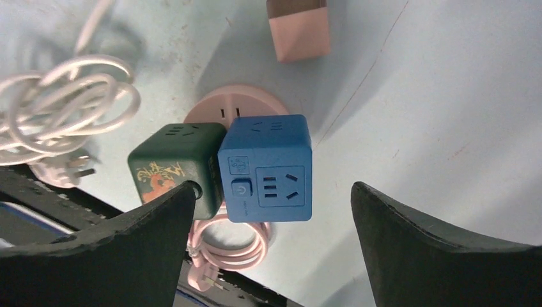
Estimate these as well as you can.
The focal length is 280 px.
Is the white plug seen at (57, 169) past the 32 cm mark from the gripper's fingertips when measured in a straight line? True or false?
False

In the wrist camera image, does the blue cube socket seen at (266, 151) need to be moved right or left to be at the white plug seen at (57, 169)?
Left

Moving 1.2 cm along the pointing direction, do the gripper's fingertips undershoot the blue cube socket seen at (266, 151)? True or false?
True

